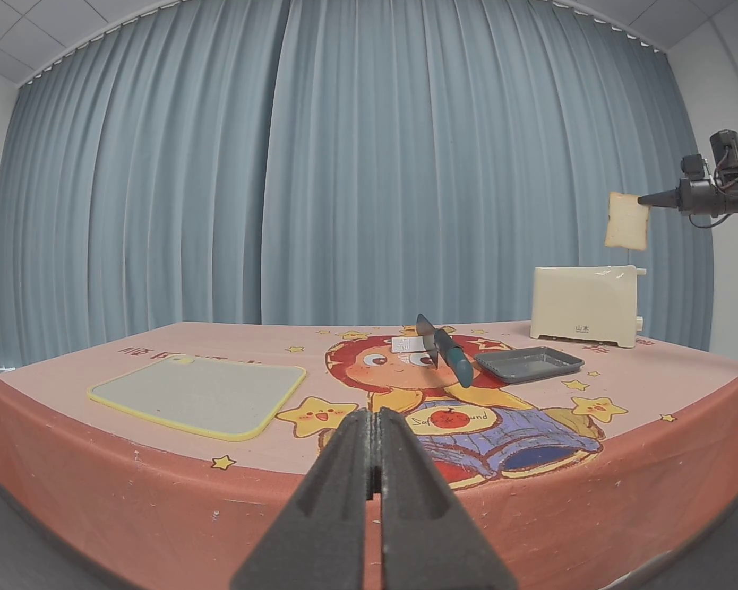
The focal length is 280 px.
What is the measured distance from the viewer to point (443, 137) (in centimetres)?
118.9

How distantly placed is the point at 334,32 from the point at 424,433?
1.838 metres

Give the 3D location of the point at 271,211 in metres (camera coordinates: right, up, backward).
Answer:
(-0.444, 0.372, -1.171)

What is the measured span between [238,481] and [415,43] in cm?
185.9

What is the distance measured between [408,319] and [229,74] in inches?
62.97

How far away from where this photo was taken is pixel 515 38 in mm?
1117

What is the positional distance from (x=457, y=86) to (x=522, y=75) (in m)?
0.424

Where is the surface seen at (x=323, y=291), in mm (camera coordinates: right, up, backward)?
(-210, 17, -1260)

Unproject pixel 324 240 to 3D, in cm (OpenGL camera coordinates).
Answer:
(-20.5, 25.0, -125.0)

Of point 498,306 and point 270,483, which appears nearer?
point 270,483

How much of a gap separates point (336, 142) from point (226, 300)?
0.924 m

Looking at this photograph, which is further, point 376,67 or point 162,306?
point 162,306

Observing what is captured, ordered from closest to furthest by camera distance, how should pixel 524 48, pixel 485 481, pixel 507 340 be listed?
1. pixel 485 481
2. pixel 507 340
3. pixel 524 48

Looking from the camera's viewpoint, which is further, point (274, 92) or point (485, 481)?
point (274, 92)

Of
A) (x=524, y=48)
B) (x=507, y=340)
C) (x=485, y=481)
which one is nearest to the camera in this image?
(x=485, y=481)

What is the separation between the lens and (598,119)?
1149mm

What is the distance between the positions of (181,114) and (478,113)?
1611 mm

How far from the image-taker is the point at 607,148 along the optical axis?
3.814 feet

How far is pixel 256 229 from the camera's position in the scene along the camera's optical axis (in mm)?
1199

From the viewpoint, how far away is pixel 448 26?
1.136 metres

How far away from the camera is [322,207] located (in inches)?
48.30

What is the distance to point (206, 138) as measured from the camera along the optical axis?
1.161 metres

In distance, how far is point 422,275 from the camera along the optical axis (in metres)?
1.237
